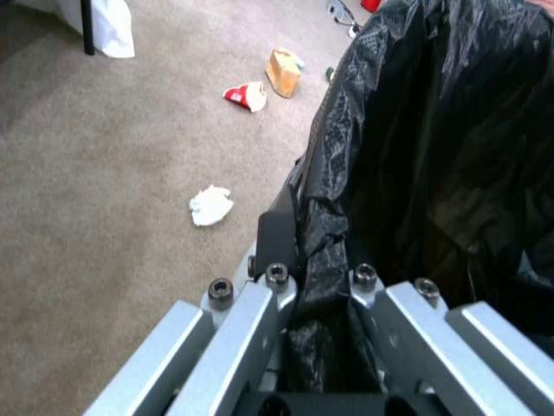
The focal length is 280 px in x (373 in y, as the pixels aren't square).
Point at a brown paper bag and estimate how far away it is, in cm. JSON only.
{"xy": [283, 72], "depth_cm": 110.5}
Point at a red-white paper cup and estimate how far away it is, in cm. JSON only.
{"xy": [246, 94], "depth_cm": 95.8}
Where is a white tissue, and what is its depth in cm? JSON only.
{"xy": [210, 205], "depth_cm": 66.4}
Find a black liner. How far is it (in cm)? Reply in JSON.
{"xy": [439, 144], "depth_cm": 17.4}
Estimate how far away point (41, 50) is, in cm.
77.8
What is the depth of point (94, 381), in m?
0.422
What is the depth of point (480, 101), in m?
0.162
